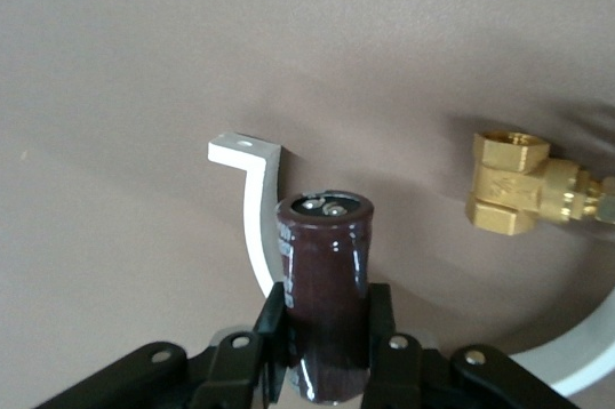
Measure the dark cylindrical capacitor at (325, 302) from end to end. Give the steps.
Physical size ~ 6.7 cm
Opposite edges: (325, 191), (325, 402)
Apparent size = 402 - 191 = 211 px
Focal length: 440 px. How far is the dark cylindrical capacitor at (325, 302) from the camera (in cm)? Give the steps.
Depth = focal length * physical size / apparent size = 440 * 6.7 / 211 = 14.0 cm
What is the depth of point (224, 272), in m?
0.223
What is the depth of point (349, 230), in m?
0.130
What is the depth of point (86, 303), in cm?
25.1
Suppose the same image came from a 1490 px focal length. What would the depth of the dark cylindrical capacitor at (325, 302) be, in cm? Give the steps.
Depth = focal length * physical size / apparent size = 1490 * 6.7 / 211 = 47.3 cm
